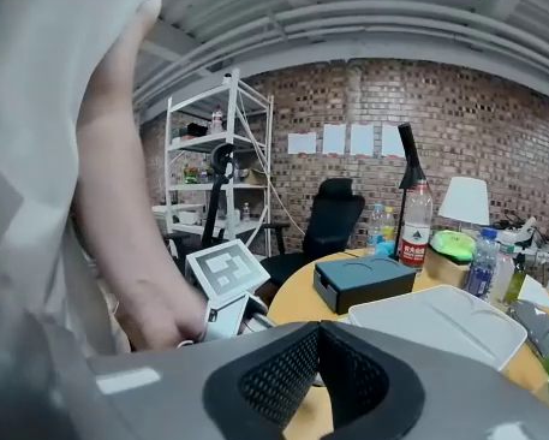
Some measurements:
Prompt: Figure out the depth difference between the spot at pixel (323, 140) and the closer spot at pixel (429, 180)
Report lengths in m. Round it.
Response: 0.4 meters

Prompt: Measure the spot at pixel (323, 140) to the spot at pixel (327, 95), straight line.
a) 0.4 meters
b) 0.6 meters
c) 0.3 meters
Response: a) 0.4 meters

Prompt: I need to know which is nearer the camera, the spot at pixel (258, 247) or the spot at pixel (416, 172).
a) the spot at pixel (416, 172)
b) the spot at pixel (258, 247)
Response: a) the spot at pixel (416, 172)

Prompt: depth of the spot at pixel (327, 95)
a) 3.5 meters
b) 1.5 meters
c) 2.3 meters
Response: b) 1.5 meters

Prompt: how far is the spot at pixel (322, 152) from the spot at pixel (416, 172) in real life
a) 11.5 meters
b) 1.2 meters
c) 2.5 meters
d) 5.4 meters
Response: b) 1.2 meters

Prompt: I need the actual distance from the spot at pixel (258, 247) to the spot at pixel (429, 180), not the on-screen one.
a) 1.1 meters
b) 1.8 meters
c) 2.9 meters
Response: b) 1.8 meters

Prompt: The spot at pixel (279, 142) closer than 3.3 meters to the lens?
a) Yes
b) No
Response: a) Yes

Prompt: I'd like the distance from the camera to the spot at pixel (322, 152).
a) 1.6 meters
b) 3.3 meters
c) 7.0 meters
d) 0.8 meters
Response: a) 1.6 meters

